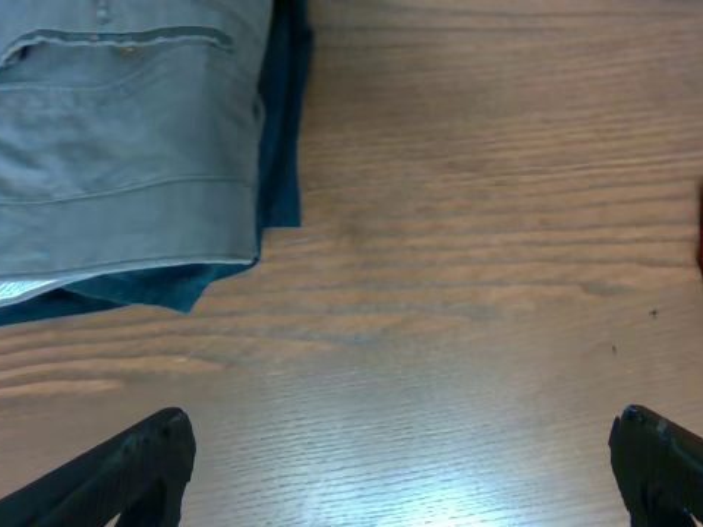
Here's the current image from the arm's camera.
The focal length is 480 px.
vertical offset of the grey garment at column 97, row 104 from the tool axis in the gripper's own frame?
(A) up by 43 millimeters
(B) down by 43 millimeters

A

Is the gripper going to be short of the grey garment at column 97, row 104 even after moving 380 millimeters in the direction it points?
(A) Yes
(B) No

B

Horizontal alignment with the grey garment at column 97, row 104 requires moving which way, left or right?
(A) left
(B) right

A

